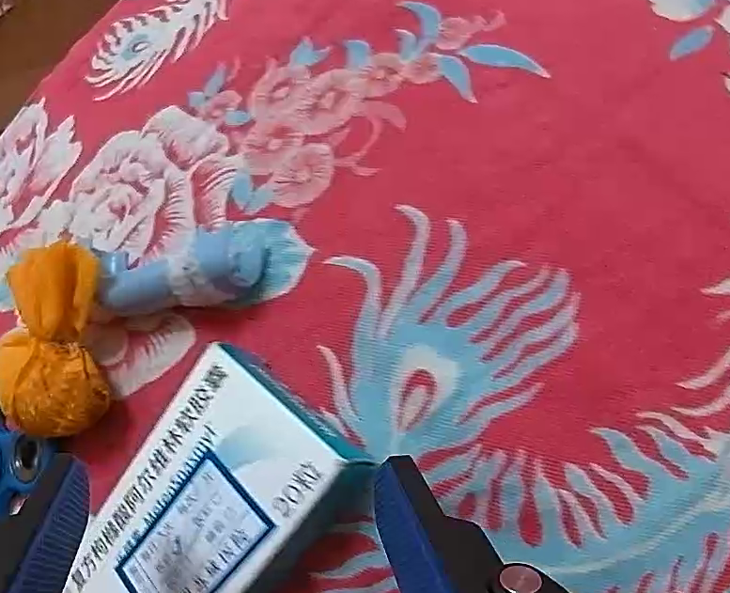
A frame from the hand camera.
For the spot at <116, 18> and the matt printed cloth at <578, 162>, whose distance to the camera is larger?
the spot at <116, 18>
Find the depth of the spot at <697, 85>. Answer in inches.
approx. 5.1 inches
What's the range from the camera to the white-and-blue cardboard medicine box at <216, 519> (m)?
approx. 0.130 meters
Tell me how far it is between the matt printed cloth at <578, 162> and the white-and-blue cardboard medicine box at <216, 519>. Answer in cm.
approx. 12.6 centimeters
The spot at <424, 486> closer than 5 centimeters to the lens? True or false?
false
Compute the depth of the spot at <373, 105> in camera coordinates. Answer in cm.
approx. 17.0 centimeters
